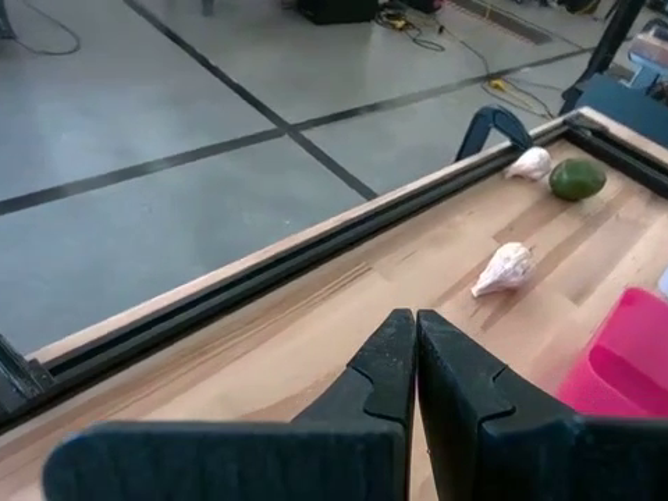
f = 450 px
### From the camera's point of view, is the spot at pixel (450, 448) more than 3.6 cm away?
Yes.

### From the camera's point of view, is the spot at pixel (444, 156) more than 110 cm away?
Yes.

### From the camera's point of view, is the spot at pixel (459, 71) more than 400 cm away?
No.

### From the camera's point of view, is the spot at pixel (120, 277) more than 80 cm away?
Yes.

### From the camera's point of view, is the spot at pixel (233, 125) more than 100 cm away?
Yes.

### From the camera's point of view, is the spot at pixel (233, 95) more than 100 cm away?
Yes.

